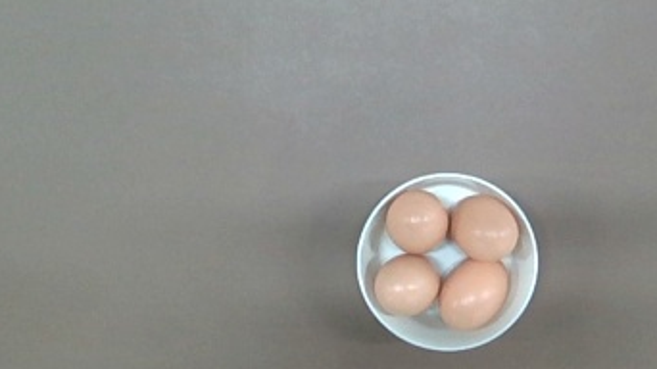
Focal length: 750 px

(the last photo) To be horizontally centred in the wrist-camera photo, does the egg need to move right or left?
left
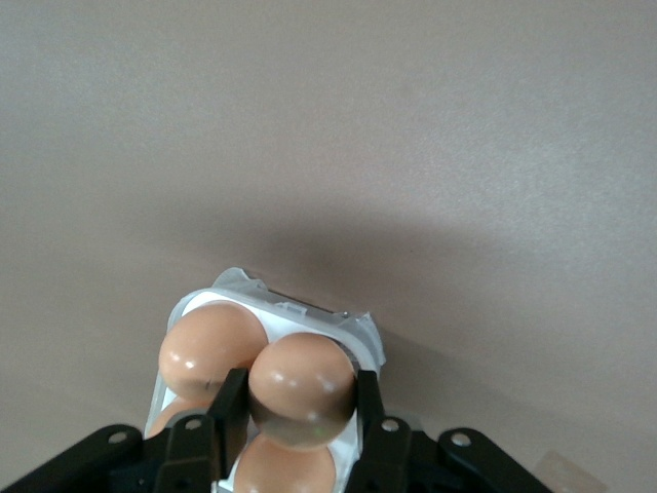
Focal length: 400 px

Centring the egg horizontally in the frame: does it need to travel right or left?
right
